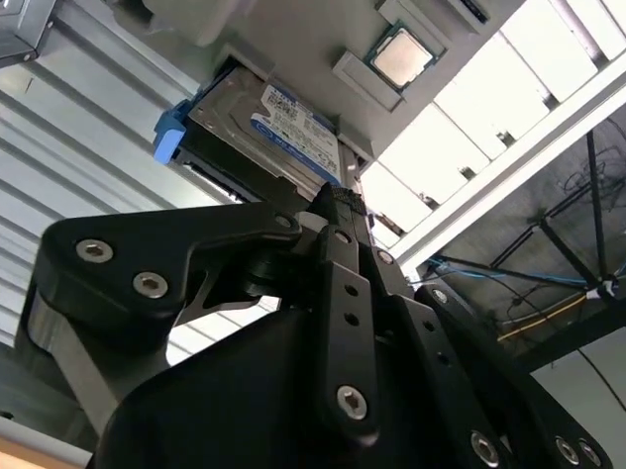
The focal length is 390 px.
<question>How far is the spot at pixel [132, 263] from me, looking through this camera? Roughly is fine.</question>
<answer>0.07 meters</answer>
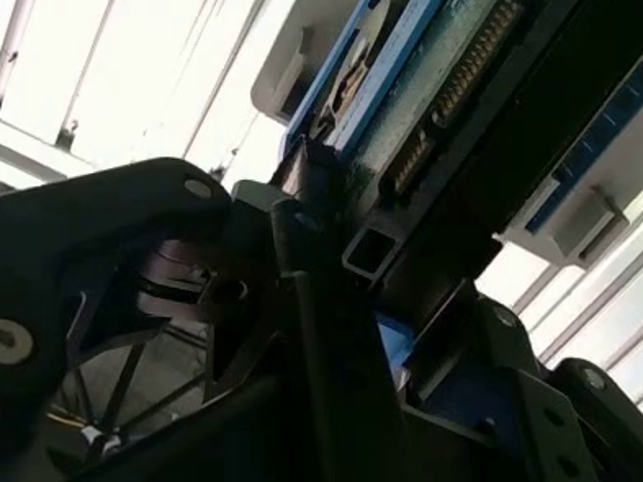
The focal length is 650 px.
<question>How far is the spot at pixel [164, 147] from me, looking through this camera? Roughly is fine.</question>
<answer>0.36 meters</answer>
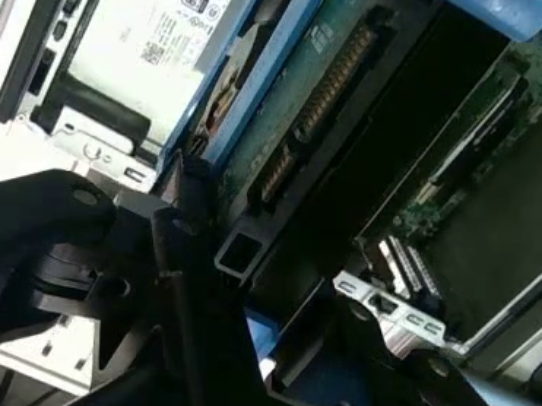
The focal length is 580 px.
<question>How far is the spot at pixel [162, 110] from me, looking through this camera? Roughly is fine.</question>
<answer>0.32 meters</answer>
